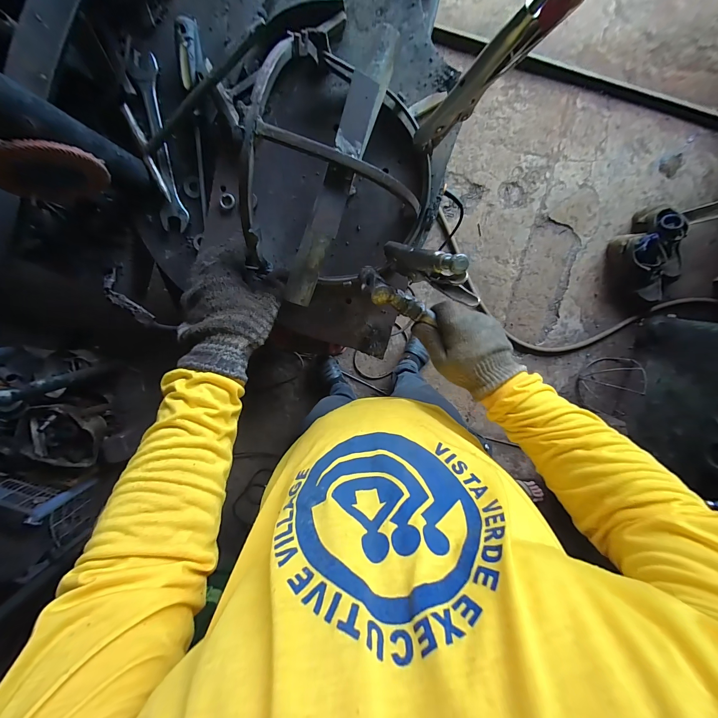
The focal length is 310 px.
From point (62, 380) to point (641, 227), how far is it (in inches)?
83.55

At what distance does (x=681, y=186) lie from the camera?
3.638 ft

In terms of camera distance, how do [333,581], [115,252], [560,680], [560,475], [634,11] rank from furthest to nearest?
[634,11]
[115,252]
[560,475]
[333,581]
[560,680]

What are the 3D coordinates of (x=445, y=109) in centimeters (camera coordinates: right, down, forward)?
(8.2, -23.7, 29.2)

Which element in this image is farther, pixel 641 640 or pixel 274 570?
pixel 274 570

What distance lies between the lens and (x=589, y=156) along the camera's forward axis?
3.607ft

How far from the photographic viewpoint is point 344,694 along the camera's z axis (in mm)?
134

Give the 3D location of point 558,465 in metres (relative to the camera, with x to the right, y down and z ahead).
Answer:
(0.211, 0.113, 0.326)

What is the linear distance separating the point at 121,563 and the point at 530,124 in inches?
60.15

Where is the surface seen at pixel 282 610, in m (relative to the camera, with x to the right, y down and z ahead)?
(-0.041, 0.135, 0.165)

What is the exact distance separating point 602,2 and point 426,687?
70.71 inches

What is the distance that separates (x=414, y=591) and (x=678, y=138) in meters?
1.67

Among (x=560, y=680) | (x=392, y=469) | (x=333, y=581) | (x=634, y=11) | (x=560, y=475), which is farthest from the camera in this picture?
(x=634, y=11)

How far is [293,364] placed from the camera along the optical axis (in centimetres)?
126.8

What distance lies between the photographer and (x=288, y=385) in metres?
1.29

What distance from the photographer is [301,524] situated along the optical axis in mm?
221

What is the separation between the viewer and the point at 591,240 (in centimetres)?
116.2

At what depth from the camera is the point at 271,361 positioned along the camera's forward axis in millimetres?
1240

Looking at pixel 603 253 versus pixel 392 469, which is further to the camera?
pixel 603 253

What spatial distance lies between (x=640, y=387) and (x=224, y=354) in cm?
150.9

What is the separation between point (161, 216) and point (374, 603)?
1.631 feet

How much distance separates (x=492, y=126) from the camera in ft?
3.59

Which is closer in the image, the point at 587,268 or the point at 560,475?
the point at 560,475
